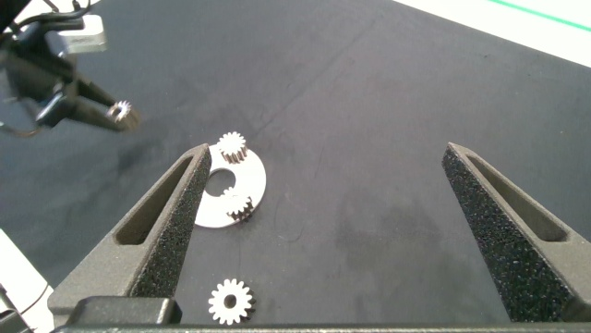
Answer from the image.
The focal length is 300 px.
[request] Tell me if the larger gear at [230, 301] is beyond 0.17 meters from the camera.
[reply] yes
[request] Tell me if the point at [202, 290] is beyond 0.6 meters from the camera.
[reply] no
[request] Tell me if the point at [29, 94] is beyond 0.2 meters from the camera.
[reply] yes
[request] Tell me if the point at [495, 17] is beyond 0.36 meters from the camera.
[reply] yes
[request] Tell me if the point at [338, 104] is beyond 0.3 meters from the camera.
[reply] yes
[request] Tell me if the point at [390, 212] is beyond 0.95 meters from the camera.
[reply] no
